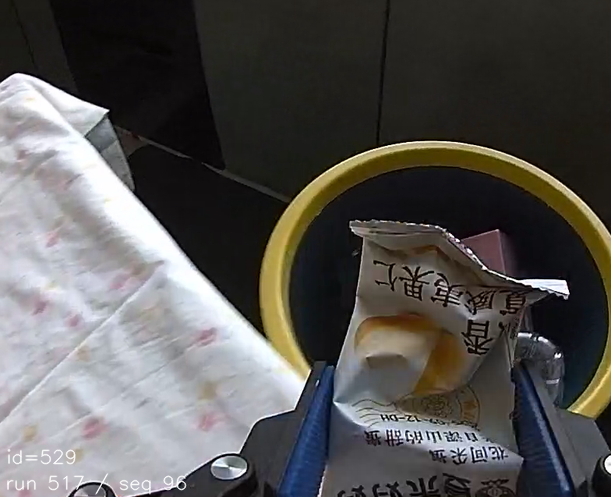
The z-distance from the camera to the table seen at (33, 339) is 215 mm.
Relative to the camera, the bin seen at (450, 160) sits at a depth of 338 mm.
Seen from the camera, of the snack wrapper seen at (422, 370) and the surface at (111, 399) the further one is the surface at (111, 399).
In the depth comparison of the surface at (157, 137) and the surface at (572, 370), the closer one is the surface at (572, 370).
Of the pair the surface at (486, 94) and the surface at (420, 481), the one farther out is the surface at (486, 94).
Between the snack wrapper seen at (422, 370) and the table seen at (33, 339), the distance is 202 mm.
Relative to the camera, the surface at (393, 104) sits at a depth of 720 mm.
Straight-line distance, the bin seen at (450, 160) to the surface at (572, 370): 174 mm.
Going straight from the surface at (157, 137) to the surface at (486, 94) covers 928 mm.
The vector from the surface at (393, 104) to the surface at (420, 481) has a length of 695 mm.
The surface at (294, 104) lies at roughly 855 mm from the camera.
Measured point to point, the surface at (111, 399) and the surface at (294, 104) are 738 mm apart.
